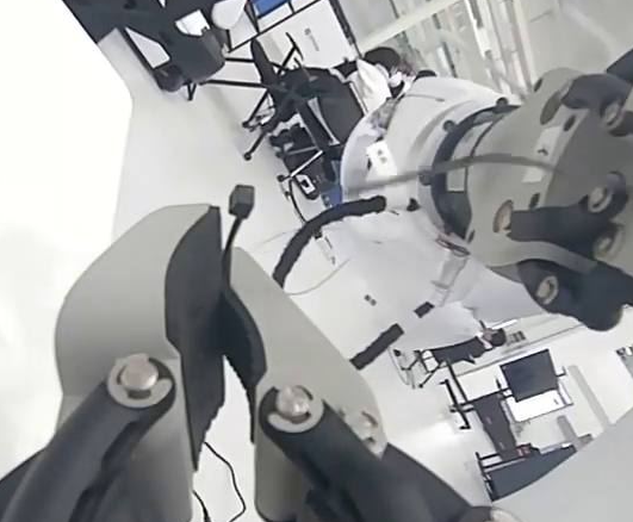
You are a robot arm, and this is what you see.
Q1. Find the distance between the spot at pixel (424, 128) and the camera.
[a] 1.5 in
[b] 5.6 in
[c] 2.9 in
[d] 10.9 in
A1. d

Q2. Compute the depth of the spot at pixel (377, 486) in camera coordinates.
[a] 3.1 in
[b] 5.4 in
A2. a

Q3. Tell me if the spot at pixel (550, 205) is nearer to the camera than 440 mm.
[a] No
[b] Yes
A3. b

